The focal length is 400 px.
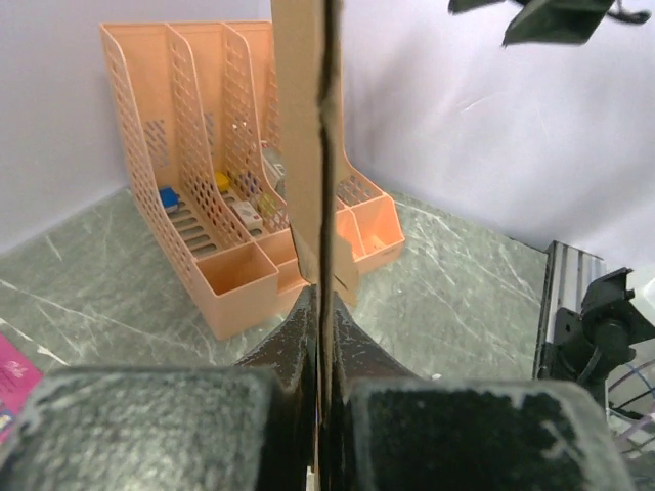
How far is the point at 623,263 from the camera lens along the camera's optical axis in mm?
750

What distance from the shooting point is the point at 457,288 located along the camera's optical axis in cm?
64.3

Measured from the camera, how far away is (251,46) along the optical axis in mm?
627

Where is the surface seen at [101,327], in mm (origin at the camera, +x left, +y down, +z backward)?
(279, 99, -494)

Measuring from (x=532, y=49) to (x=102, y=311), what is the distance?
731 millimetres

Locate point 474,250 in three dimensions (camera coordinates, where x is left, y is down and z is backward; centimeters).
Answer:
(-26.7, 0.3, -72.3)

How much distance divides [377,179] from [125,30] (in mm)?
549

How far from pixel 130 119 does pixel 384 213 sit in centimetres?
39.1

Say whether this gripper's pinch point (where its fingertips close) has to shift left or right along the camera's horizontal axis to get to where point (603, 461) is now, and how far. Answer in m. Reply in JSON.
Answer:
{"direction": "right", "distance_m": 0.021}

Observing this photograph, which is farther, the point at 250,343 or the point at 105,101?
the point at 105,101

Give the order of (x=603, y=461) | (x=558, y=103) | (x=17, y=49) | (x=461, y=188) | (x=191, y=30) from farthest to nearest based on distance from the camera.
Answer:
(x=461, y=188) > (x=558, y=103) > (x=191, y=30) > (x=17, y=49) > (x=603, y=461)

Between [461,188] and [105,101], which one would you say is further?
[461,188]

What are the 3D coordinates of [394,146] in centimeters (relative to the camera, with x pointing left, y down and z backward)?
(-14.0, -20.9, -82.6)

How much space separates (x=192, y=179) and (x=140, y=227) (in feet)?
0.365

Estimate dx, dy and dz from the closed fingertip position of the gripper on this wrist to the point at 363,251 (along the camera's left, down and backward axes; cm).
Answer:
(-5.7, -1.4, -48.4)

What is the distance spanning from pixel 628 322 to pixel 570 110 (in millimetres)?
363

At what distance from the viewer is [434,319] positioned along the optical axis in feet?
1.931

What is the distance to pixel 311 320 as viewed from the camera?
11.0 centimetres

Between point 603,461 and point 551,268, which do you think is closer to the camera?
point 603,461

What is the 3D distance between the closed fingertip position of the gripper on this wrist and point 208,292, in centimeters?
34.1

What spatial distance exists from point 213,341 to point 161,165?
32.1 centimetres

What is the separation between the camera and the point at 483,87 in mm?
682

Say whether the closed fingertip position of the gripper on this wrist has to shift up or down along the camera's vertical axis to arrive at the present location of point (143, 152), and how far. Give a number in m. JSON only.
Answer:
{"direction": "up", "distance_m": 0.141}

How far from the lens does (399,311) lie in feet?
1.934

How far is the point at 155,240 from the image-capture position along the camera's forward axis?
0.614 meters

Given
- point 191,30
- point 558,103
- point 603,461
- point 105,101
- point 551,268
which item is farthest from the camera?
point 551,268

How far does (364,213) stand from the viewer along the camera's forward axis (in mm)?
636
